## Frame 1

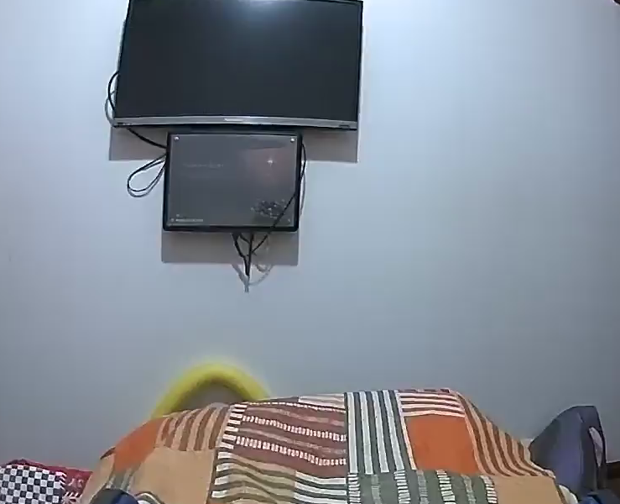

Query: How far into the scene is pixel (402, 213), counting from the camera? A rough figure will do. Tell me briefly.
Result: Pixel (402, 213) sits 1.6 m from the camera.
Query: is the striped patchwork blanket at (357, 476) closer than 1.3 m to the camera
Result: Yes.
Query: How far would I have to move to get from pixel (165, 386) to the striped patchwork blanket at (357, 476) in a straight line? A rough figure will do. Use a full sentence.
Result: Pixel (165, 386) and the striped patchwork blanket at (357, 476) sit about 1.0 m from each other.
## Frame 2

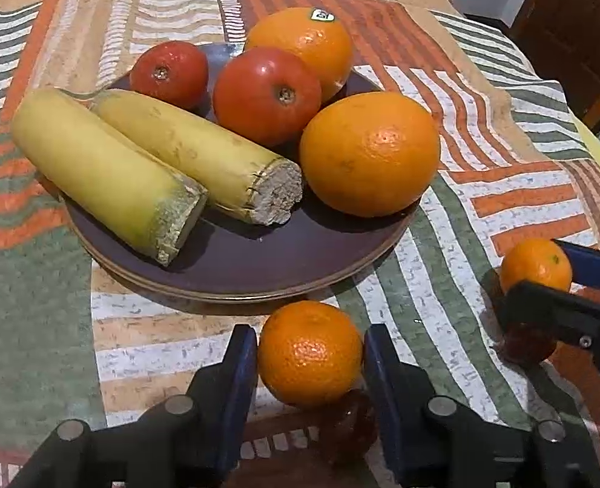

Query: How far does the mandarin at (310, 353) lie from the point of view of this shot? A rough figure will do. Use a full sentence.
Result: The z-distance from the camera to the mandarin at (310, 353) is 0.1 m.
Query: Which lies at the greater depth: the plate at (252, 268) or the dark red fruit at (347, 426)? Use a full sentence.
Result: Between the plate at (252, 268) and the dark red fruit at (347, 426), the object deeper in the scene is the plate.
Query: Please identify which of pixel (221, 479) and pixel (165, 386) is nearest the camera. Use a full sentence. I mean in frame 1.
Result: Comparing pixel (221, 479) and pixel (165, 386), the smaller distance from the camera belongs to pixel (221, 479).
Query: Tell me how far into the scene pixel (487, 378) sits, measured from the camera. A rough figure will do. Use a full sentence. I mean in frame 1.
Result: The distance from the camera to pixel (487, 378) comes out to 1.7 m.
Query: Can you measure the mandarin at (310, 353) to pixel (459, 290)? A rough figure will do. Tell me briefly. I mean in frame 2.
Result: From the mandarin at (310, 353) to pixel (459, 290) it is 0.1 m.
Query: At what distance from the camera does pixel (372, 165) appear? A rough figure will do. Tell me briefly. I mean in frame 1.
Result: Along the camera's viewing axis, pixel (372, 165) is 1.6 m out.
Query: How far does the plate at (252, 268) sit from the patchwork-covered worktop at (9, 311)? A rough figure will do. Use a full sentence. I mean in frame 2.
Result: Measured point to point, the patchwork-covered worktop at (9, 311) and the plate at (252, 268) are 0.1 m apart.
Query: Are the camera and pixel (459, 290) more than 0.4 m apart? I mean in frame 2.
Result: No.
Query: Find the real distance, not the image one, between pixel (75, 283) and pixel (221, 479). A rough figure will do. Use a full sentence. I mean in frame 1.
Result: The actual distance between pixel (75, 283) and pixel (221, 479) is close to 1.0 m.
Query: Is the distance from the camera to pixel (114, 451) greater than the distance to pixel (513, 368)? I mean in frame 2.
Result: No.
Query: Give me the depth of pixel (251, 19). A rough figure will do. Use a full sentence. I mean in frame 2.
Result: Relative to the camera, pixel (251, 19) sits at a depth of 0.3 m.
